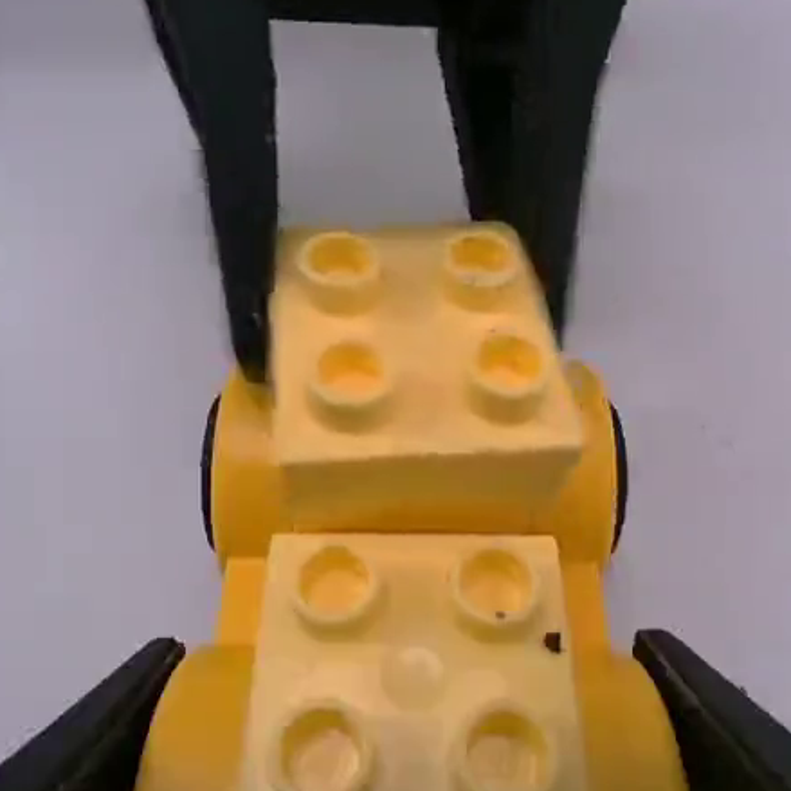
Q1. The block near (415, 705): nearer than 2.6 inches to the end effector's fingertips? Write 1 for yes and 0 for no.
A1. 1

